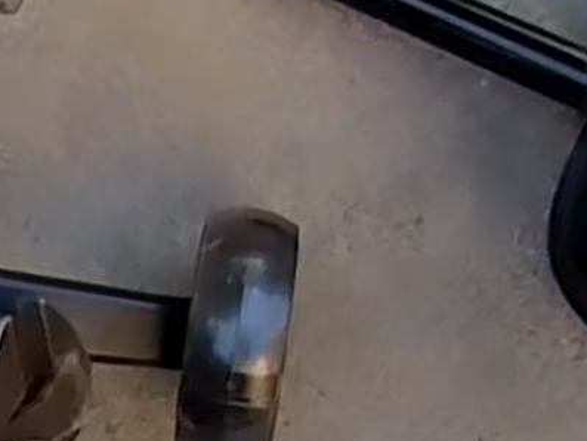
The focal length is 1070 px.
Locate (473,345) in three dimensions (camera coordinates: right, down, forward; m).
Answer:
(0.082, 0.057, 0.483)

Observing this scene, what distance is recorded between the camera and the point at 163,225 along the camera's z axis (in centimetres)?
48.7

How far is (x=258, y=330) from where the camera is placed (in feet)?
1.31

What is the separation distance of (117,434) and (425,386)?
141 mm

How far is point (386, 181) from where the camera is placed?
0.49 meters

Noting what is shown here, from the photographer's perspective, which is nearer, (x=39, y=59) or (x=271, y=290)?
(x=271, y=290)

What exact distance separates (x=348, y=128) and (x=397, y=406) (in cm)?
12.9

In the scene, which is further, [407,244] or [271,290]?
[407,244]

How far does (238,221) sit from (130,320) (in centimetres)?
5.7

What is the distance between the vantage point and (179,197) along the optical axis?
488 millimetres

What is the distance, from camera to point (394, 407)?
0.48 meters

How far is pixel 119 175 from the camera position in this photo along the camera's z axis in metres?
0.49

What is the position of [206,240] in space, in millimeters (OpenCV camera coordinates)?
(-34, 8, 416)

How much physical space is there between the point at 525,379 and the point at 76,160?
0.23 metres

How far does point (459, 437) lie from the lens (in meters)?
0.48

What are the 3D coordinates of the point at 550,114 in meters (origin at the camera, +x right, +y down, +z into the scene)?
(0.118, -0.048, 0.490)

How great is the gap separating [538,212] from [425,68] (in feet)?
0.27

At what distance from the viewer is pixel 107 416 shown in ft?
1.57

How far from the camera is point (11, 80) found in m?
0.49

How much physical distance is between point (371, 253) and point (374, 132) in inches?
2.18

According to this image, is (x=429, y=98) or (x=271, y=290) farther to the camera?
(x=429, y=98)
